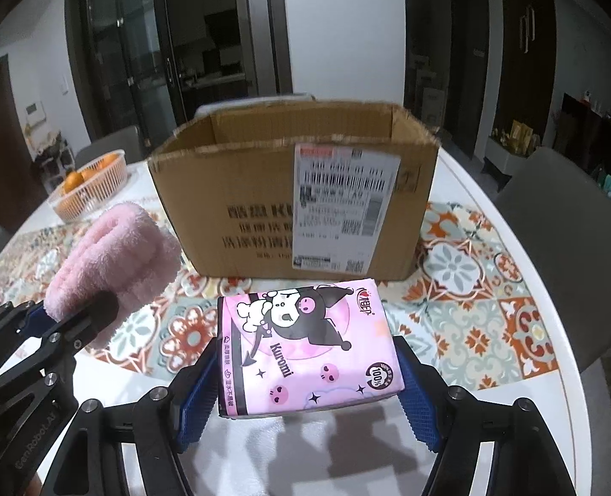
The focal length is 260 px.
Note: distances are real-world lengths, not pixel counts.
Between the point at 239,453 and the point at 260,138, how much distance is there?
32.8cm

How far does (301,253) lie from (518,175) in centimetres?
46.1

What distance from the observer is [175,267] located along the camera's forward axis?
0.438ft

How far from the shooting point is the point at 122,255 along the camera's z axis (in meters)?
0.105

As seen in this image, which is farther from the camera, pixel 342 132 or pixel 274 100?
pixel 274 100

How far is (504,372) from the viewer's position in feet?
0.553

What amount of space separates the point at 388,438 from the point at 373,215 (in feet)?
0.569

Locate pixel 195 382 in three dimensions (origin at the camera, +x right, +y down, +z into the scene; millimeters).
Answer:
(-36, 43, 72)

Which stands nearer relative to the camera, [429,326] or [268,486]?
[268,486]

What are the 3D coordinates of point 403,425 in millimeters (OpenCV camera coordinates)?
(74, 132, 155)

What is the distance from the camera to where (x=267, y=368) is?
84 millimetres

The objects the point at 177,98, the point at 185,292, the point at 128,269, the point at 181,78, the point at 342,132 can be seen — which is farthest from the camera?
the point at 181,78

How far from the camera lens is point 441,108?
2697mm

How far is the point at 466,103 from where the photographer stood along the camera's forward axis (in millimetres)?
2201

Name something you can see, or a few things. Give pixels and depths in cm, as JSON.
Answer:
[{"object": "patterned mat", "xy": [465, 283], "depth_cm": 24.9}, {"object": "cardboard box", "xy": [294, 194], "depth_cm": 19.5}, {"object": "white label", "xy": [345, 206], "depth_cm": 20.0}, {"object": "pink tissue pack", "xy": [307, 351], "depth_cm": 8.7}]

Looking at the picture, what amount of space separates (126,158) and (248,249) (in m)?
0.744

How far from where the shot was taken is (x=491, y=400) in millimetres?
153

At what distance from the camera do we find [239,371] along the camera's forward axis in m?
0.083
